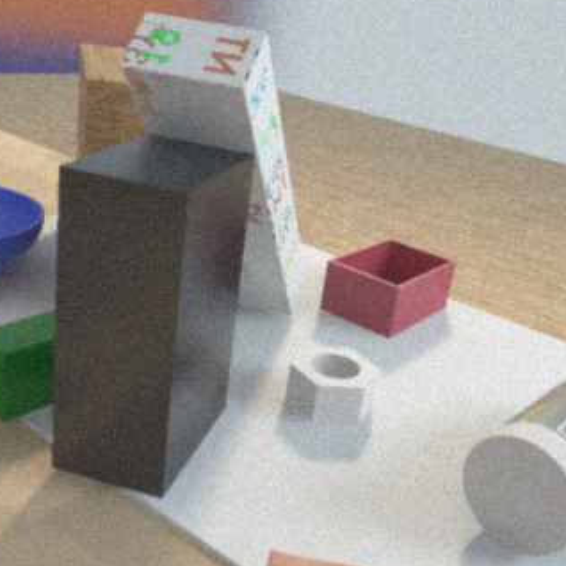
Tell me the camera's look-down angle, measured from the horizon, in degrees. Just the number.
22
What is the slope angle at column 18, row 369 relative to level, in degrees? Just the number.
90
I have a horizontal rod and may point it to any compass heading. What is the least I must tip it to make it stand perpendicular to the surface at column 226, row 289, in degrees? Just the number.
0
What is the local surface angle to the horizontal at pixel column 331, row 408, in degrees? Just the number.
90
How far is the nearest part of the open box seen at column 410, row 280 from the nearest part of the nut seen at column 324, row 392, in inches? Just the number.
2.6
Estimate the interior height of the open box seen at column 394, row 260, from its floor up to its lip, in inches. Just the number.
1.2
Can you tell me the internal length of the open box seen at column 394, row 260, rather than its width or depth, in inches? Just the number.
2.8
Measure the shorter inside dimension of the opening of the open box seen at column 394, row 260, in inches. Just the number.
1.9
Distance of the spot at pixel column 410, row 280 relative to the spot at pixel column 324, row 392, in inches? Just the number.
7.4
